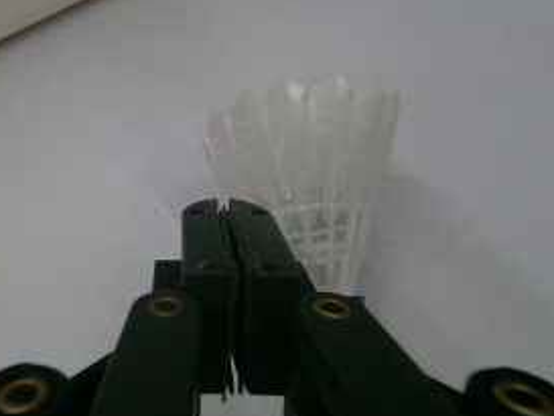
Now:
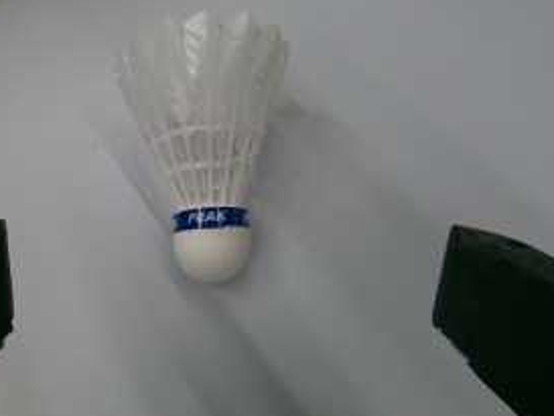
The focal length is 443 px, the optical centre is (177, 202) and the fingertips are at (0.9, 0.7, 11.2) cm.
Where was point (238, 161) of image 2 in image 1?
[358, 243]
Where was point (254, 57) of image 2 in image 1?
[379, 128]
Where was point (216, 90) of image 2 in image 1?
[342, 163]
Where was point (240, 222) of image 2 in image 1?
[354, 308]
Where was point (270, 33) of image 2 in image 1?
[394, 101]
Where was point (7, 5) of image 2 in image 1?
[39, 54]
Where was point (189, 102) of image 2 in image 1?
[310, 176]
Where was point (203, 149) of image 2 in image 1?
[325, 229]
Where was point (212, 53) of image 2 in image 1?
[341, 122]
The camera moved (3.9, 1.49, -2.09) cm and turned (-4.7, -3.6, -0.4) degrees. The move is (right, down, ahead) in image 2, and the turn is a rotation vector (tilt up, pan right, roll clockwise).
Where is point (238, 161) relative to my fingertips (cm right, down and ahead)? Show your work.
Same point in image 1: (358, 243)
Lens distortion: small
Without the rotation = (358, 243) rotated by (4.7, 3.6, 0.4) degrees = (390, 209)
Shift in x = 390 − 238 = 152 px
Pixels from centre = 390 − 177 = 213 px
Depth = (focal length × move right − pixels from centre × move ahead) / shift = (443 × 3.9 − 213 × (-2.09)) / 152 = (1727.7 − (-445.17)) / 152 = 2172.87 / 152 = 14.3 cm
Right of the camera = (x − centre x) × depth / focal length = (238 − 177) × 14.3 / 443 = 2.0 cm
Down from the camera = (y − centre y) × depth / focal length = (161 − 202) × 14.3 / 443 = -1.3 cm
From the fingertips = (right, down, depth) − fingertips = (2.0, -1.3, 14.3) − (0.9, 0.7, 11.2) = (1.1, -2.0, 3.1) cm
Would the fingertips close on that exact spot? no
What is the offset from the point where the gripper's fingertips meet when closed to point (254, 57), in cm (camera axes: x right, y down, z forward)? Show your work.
Same point in image 1: (379, 128)
Lens distortion: small
Without the rotation = (379, 128) rotated by (4.7, 3.6, 0.4) degrees = (418, 89)
Shift in x = 418 − 254 = 164 px
Pixels from centre = 418 − 177 = 241 px
Depth = (focal length × move right − pixels from centre × move ahead) / shift = (443 × 3.9 − 241 × (-2.09)) / 164 = (1727.7 − (-503.69)) / 164 = 2231.39 / 164 = 13.6 cm
Right of the camera = (x − centre x) × depth / focal length = (254 − 177) × 13.6 / 443 = 2.4 cm
Down from the camera = (y − centre y) × depth / focal length = (57 − 202) × 13.6 / 443 = -4.5 cm
From the fingertips = (right, down, depth) − fingertips = (2.4, -4.5, 13.6) − (0.9, 0.7, 11.2) = (1.5, -5.2, 2.4) cm
Would the fingertips close on that exact spot? no
